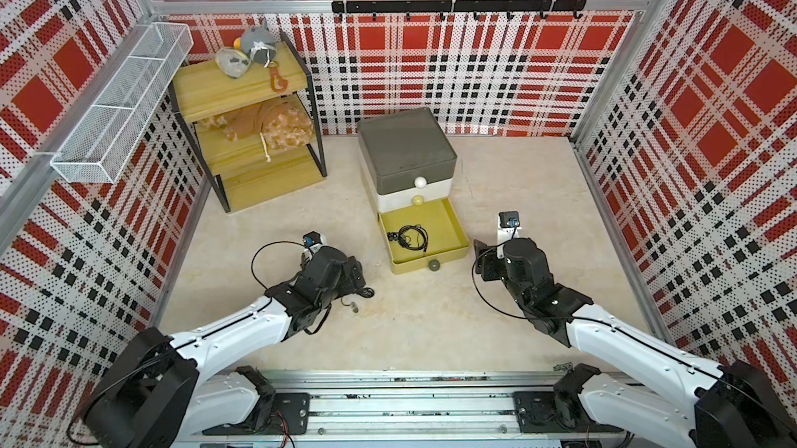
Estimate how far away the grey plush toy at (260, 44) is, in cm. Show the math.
Endpoints: (249, 27), (271, 60)
Real size ~ 9.0 cm
Apparent size = sqrt((271 - 249)**2 + (60 - 27)**2) = 40 px
Focal length ~ 380 px
Distance from the camera = focal length * real size / apparent size = 380 * 9.0 / 40 = 85.5 cm
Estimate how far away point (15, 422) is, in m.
0.586
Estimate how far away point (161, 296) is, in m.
0.957
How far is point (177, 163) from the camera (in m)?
1.066
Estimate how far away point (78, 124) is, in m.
0.669
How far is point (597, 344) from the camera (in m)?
0.548
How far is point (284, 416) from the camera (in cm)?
74.0
